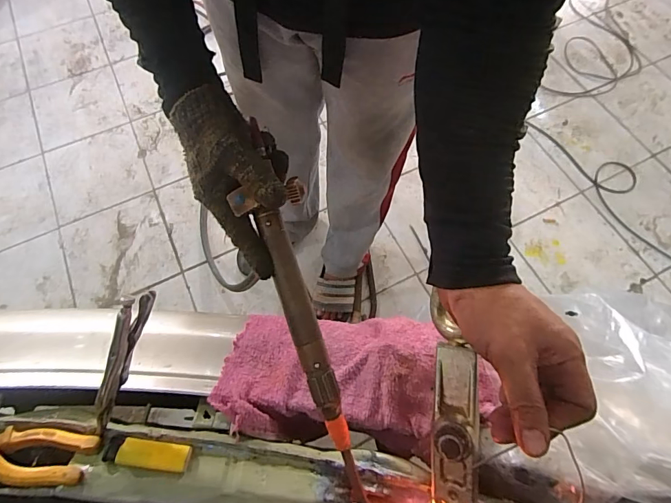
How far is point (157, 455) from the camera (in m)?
0.388
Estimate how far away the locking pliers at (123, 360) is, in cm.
39.5
